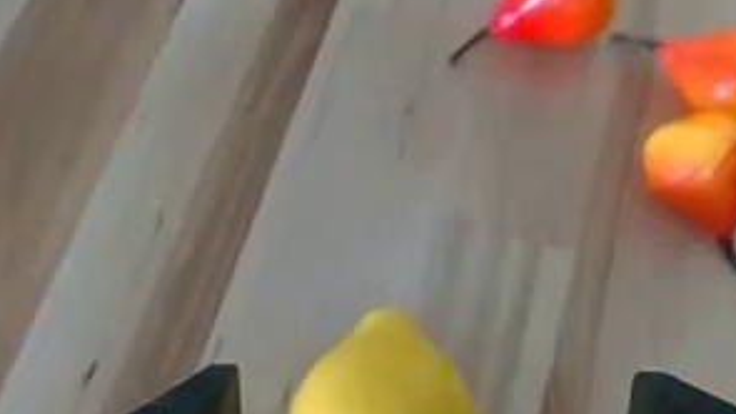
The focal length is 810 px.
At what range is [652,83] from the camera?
0.25 meters

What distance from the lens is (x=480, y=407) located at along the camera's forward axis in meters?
0.20

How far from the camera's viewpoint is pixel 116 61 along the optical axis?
9.33 inches

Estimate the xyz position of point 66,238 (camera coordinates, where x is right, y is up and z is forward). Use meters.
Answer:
(-0.080, -0.008, 0.214)

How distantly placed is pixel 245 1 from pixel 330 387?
131mm

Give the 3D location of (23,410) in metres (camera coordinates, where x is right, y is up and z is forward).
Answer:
(-0.085, -0.050, 0.194)

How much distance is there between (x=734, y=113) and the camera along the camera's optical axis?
22.6 cm

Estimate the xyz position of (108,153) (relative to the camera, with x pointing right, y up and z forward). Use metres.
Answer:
(-0.072, 0.015, 0.225)

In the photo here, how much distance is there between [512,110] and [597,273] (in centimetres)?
5.4

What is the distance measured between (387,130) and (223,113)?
0.155 ft

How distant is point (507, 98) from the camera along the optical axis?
244 millimetres

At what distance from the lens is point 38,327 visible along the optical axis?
0.667ft

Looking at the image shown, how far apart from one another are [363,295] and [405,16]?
0.298 feet

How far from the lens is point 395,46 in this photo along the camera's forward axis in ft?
0.81

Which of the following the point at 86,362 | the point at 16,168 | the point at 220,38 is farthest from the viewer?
the point at 220,38

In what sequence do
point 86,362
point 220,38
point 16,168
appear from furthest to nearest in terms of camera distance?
1. point 220,38
2. point 16,168
3. point 86,362

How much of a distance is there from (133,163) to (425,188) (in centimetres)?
8.1

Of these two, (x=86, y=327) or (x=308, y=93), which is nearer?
(x=86, y=327)

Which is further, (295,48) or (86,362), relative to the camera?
(295,48)

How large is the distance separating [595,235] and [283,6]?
0.12 meters

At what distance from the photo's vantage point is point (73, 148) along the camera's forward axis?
8.84 inches

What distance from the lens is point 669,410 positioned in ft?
0.30
